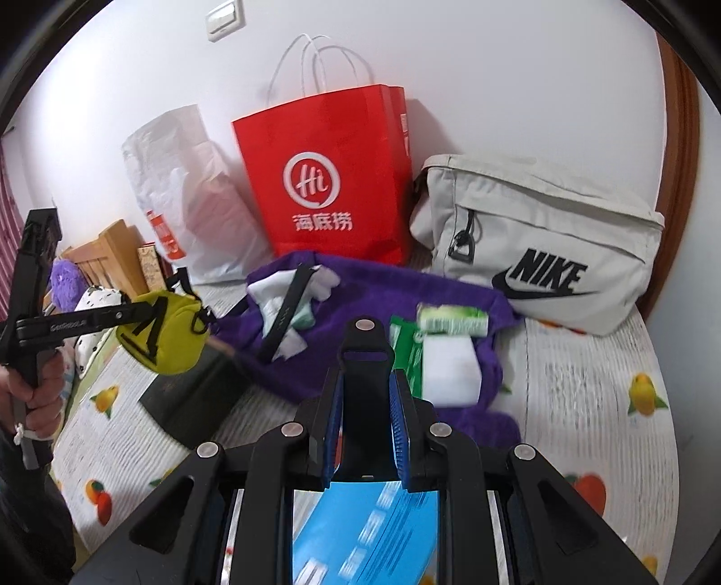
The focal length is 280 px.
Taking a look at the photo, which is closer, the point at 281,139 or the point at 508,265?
the point at 508,265

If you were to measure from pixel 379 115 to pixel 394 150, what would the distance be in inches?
2.06

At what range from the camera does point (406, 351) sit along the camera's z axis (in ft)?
0.976

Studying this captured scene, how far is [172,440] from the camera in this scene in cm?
24.4

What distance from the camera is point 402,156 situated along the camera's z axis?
1.122 ft

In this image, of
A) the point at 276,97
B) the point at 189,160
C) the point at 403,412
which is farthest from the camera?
the point at 276,97

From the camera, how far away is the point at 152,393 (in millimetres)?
224

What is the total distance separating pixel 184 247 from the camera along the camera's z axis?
0.386m

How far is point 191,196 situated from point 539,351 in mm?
528

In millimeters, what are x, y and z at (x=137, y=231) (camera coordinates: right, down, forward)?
(-823, -266, 718)

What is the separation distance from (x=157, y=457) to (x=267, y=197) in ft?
1.310

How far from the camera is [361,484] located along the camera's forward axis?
6.22 inches

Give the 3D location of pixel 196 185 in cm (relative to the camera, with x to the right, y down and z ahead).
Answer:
(-26.4, -18.7, 34.2)

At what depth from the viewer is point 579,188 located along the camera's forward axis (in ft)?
0.766

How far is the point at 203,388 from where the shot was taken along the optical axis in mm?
235

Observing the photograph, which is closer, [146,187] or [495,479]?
[495,479]

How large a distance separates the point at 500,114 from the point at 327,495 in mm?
498

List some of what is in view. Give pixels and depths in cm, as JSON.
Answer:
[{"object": "purple bag", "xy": [360, 288], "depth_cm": 39.7}]
